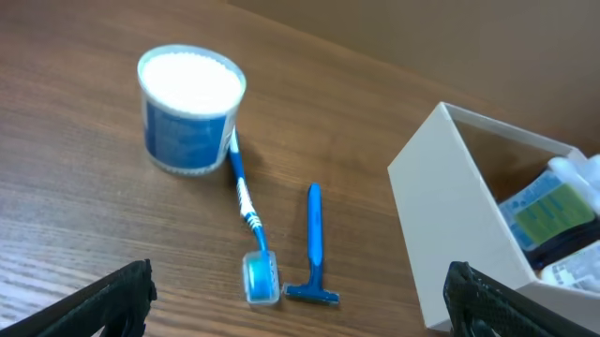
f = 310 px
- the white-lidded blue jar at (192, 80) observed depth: 23.3 cm
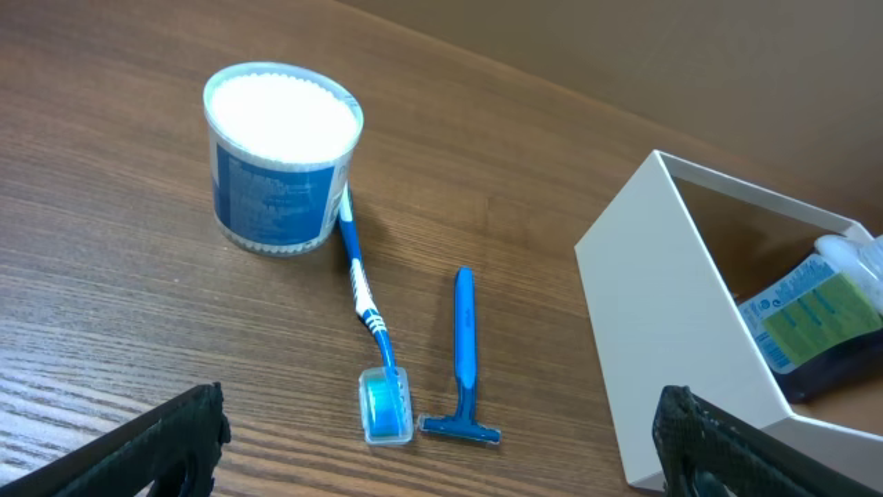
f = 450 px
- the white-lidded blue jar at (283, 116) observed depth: 23.2 cm
